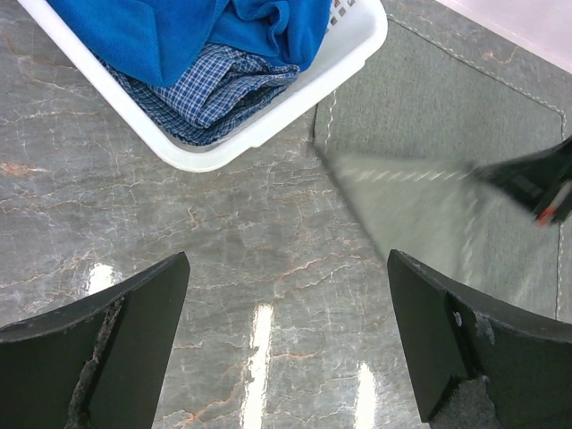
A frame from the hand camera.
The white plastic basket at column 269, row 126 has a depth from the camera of 27.8 cm.
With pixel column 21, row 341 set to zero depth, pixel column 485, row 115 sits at 48.0 cm.
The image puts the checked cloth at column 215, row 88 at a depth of 30.5 cm.
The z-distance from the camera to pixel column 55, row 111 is 31.4 cm.
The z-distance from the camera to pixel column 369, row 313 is 41.5 cm.
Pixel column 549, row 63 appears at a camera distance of 62.4 cm.
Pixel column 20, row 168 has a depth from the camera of 29.8 cm.
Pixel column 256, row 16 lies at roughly 32.5 cm from the camera.
